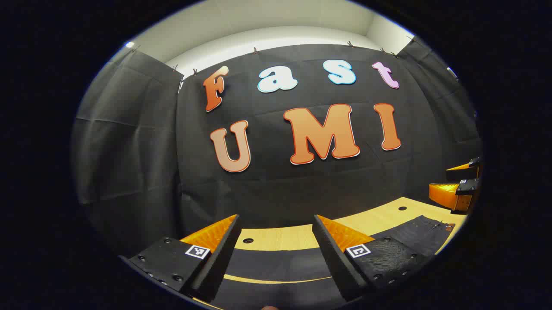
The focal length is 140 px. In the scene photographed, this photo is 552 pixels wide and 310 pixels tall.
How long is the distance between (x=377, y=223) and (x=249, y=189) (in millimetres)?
820

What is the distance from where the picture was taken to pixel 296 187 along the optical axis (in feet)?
2.58

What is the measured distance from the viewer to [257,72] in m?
0.84

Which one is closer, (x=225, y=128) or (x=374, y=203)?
(x=374, y=203)

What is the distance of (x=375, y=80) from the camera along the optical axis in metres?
0.60

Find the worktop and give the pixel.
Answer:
(422, 210)

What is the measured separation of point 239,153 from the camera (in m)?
0.87

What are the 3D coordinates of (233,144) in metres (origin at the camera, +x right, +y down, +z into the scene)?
(-0.281, -0.098, 0.882)

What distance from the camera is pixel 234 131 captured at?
87.4 centimetres

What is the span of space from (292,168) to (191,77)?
137.8 centimetres

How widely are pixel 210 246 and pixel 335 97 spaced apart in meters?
0.90

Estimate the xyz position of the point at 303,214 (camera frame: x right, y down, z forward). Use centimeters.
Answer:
(17.7, 40.1, 77.7)

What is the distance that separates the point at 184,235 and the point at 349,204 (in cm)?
120.8

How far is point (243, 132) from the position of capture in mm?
859

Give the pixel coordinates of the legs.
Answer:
(276,262)

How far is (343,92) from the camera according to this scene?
688mm

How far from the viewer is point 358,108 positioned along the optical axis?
666mm
